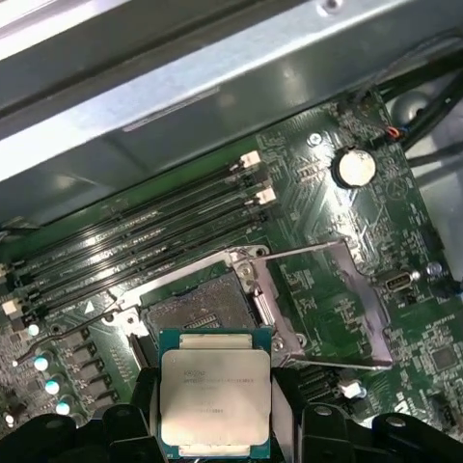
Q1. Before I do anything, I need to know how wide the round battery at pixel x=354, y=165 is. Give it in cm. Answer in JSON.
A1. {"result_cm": 2.3}

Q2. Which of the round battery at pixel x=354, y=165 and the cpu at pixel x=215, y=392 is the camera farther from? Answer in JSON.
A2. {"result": "round battery"}

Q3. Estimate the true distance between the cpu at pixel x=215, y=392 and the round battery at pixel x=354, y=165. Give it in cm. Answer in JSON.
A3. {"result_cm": 14.1}

